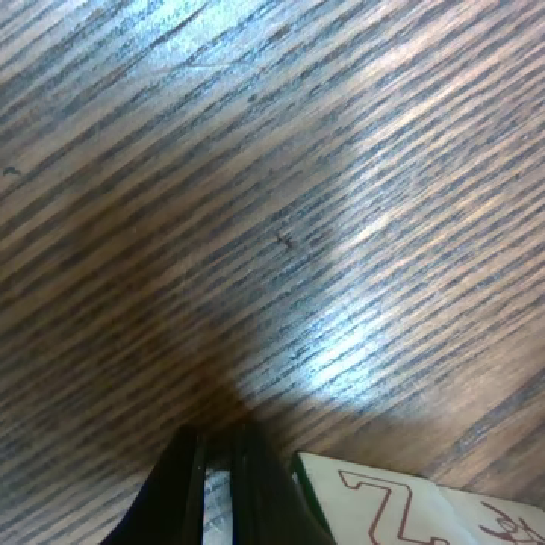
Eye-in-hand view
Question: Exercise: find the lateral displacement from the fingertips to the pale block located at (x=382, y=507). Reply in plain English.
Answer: The off-center distance of the pale block located at (x=382, y=507) from the gripper centerline is 3.2 cm to the right.

